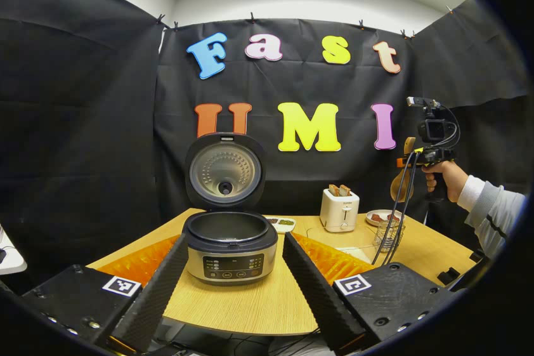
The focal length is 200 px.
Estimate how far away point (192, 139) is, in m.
1.082
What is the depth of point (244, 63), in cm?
107.0
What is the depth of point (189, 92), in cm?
110.0
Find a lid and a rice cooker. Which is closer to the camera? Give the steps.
Lid: pixel (224, 157), depth ≈ 52.9 cm
Rice cooker: pixel (212, 237), depth ≈ 39.6 cm
Depths: 39.6 < 52.9
Answer: rice cooker
